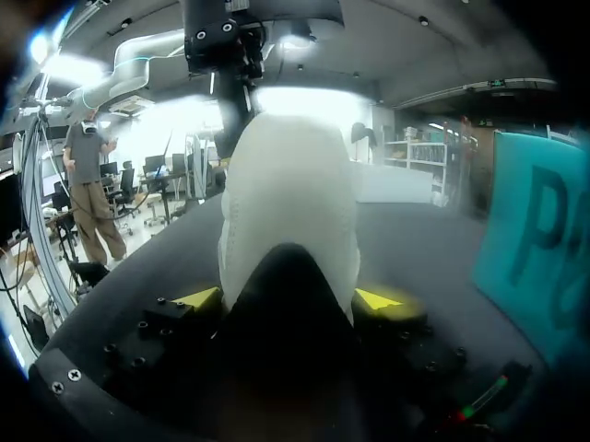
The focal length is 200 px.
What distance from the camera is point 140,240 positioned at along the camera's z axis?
1905 millimetres

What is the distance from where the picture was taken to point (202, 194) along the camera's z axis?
215.2 cm

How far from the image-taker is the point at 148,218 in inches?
102.94

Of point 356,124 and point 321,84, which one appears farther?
point 356,124

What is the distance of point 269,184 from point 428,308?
0.494ft

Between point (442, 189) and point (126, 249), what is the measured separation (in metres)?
4.73

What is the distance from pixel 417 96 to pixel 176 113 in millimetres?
5432

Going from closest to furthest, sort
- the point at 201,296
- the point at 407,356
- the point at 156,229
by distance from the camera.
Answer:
the point at 407,356 < the point at 201,296 < the point at 156,229

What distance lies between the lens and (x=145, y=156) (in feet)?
12.38

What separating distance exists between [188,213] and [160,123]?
502.7cm

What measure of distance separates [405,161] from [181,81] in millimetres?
5600

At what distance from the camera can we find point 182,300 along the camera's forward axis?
81mm

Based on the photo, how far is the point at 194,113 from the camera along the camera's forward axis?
3.66 metres

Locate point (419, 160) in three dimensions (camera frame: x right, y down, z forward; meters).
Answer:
(2.643, -1.269, 3.126)

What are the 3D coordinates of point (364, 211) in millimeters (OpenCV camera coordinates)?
(159, -26, 386)

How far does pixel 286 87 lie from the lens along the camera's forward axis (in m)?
3.67

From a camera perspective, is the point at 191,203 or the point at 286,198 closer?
the point at 286,198

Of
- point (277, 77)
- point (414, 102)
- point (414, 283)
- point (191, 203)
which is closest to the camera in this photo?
point (414, 283)

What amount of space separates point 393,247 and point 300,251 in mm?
196

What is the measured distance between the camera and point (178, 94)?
11.135 feet

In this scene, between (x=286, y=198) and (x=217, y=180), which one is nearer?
(x=286, y=198)

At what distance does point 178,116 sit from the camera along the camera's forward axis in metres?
3.62

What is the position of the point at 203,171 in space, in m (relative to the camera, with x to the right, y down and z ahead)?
(-0.996, -0.605, 2.062)
